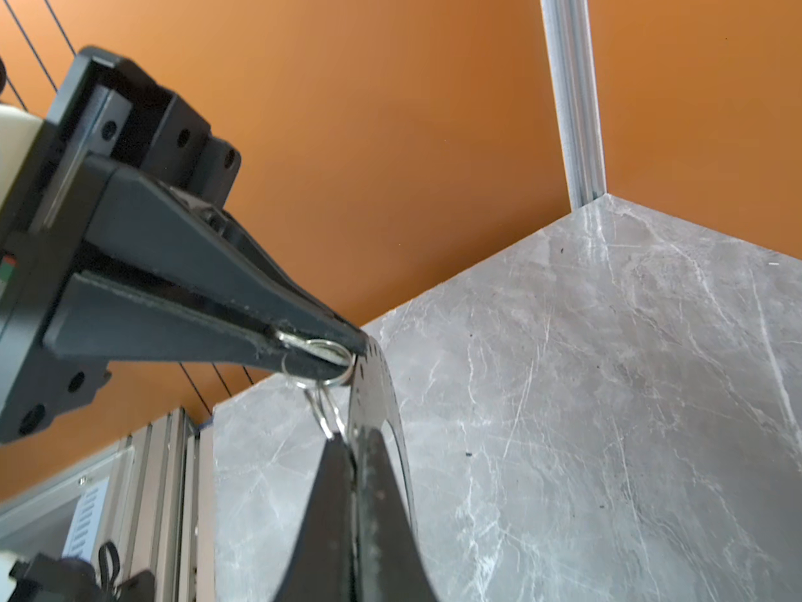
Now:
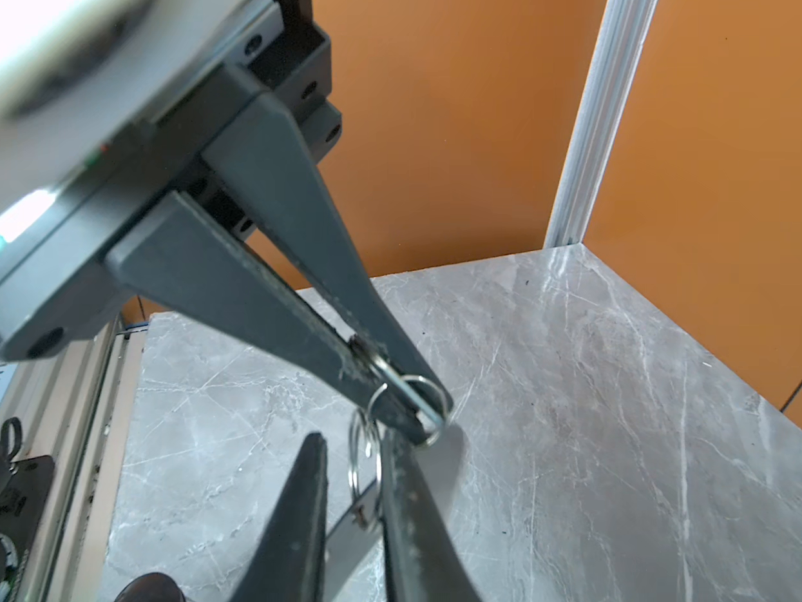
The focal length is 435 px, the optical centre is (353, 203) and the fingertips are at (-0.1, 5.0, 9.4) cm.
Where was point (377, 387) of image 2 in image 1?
[284, 353]
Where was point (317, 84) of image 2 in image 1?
[188, 130]
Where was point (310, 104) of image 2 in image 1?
[194, 147]
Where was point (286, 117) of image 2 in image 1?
[139, 180]
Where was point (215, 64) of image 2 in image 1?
[82, 158]
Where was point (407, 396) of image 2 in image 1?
[311, 352]
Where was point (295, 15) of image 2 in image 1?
[134, 91]
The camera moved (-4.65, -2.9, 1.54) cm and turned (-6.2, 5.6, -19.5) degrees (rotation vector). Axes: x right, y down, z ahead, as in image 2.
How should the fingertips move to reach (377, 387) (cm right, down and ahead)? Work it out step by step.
Match in image 1: (284, 353)
Lens distortion: small
With the camera's turn undone = (284, 353) rotated by (6.2, -5.6, 19.5) degrees = (204, 268)
Disparity in x = 204 - 377 = -173 px
Pixels from centre = 204 - 353 = -149 px
Depth = (focal length * move right - pixels from centre * move ahead) / disparity = (435 * (-4.65) - (-149) * 1.54) / (-173) = (-2022.75 - (-229.46)) / (-173) = -1793.29 / (-173) = 10.4 cm
Right of the camera: about 0.6 cm
Down from the camera: about 4.1 cm
From the fingertips = (right, down, depth) - fingertips = (0.6, 4.1, 10.4) - (-0.1, 5.0, 9.4) = (0.7, -0.9, 1.0) cm
Between the fingers? maybe
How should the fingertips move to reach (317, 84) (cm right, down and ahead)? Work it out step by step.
Match in image 1: (188, 130)
Lens distortion: small
With the camera's turn undone = (188, 130) rotated by (6.2, -5.6, 19.5) degrees = (177, 14)
Disparity in x = 177 - 317 = -140 px
Pixels from centre = 177 - 353 = -176 px
Depth = (focal length * move right - pixels from centre * move ahead) / disparity = (435 * (-4.65) - (-176) * 1.54) / (-140) = (-2022.75 - (-271.04)) / (-140) = -1751.71 / (-140) = 12.5 cm
Right of the camera: about -1.0 cm
Down from the camera: about -3.2 cm
From the fingertips = (right, down, depth) - fingertips = (-1.0, -3.2, 12.5) - (-0.1, 5.0, 9.4) = (-0.9, -8.2, 3.1) cm
Between the fingers? no
